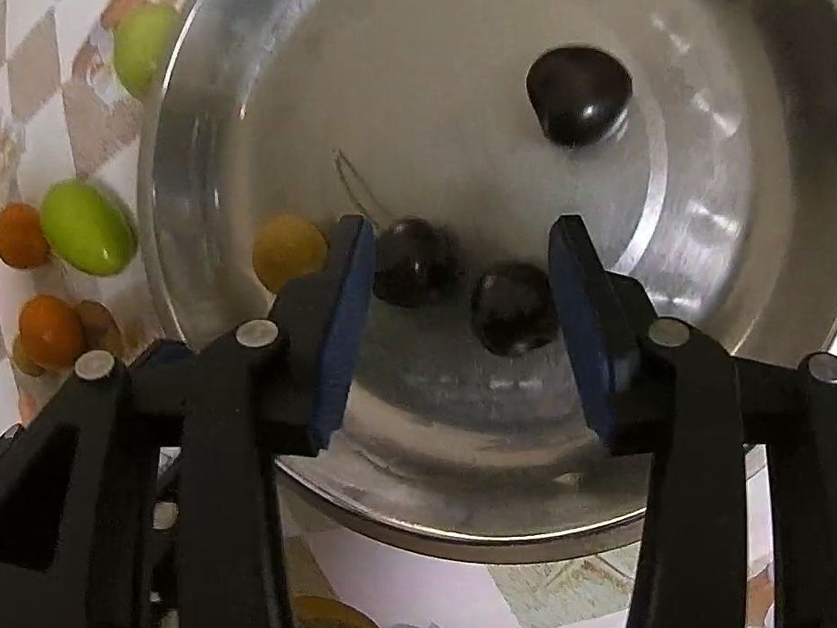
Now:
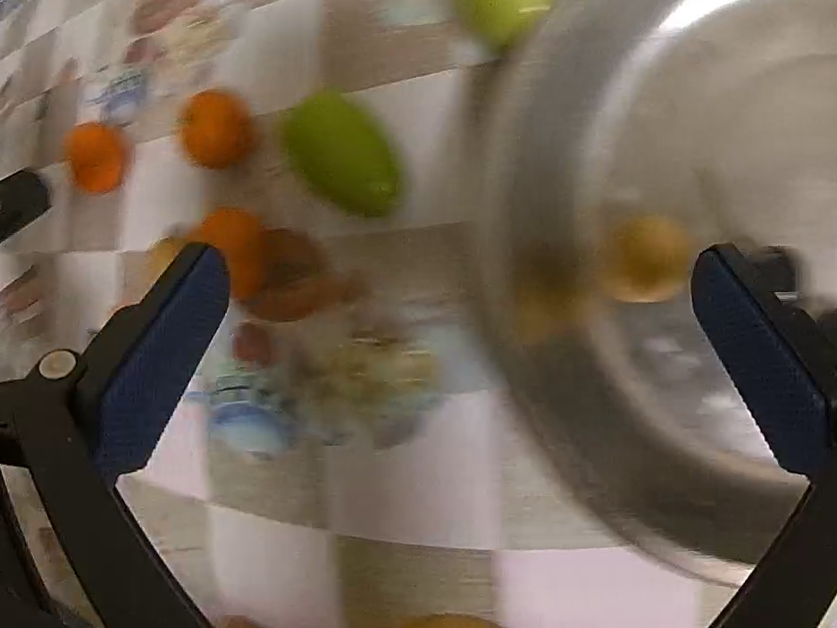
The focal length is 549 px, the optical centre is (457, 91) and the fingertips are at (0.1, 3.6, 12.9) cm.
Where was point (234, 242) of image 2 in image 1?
[48, 326]
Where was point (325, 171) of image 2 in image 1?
[69, 251]
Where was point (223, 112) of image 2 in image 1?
[15, 221]
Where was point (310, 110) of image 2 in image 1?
[52, 202]
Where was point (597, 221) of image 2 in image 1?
[249, 233]
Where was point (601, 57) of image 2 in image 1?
[219, 83]
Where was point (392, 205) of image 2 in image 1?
[130, 262]
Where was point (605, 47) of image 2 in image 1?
[215, 72]
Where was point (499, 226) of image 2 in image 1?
[154, 267]
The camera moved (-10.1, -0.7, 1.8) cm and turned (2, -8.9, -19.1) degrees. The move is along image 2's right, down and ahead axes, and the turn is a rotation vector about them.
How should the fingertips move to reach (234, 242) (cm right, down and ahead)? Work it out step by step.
In image 1: (48, 326)
Lens distortion: too large to triangulate
Depth by eye: about 19.3 cm
Right of the camera: about -8.6 cm
Down from the camera: about 5.8 cm
From the fingertips = (right, down, depth) - fingertips = (-8.6, 5.8, 19.3) - (0.1, 3.6, 12.9) = (-8.7, 2.2, 6.4) cm
Between the fingers? no
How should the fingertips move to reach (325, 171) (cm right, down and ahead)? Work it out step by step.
In image 1: (69, 251)
Lens distortion: too large to triangulate
Depth by eye: about 18.4 cm
Right of the camera = (x - centre x) * depth / focal length = (325 - 457) * 18.4 / 549 = -4.4 cm
Down from the camera = (y - centre y) * depth / focal length = (171 - 91) * 18.4 / 549 = 2.7 cm
From the fingertips = (right, down, depth) - fingertips = (-4.4, 2.7, 18.4) - (0.1, 3.6, 12.9) = (-4.5, -0.9, 5.5) cm
Between the fingers? no
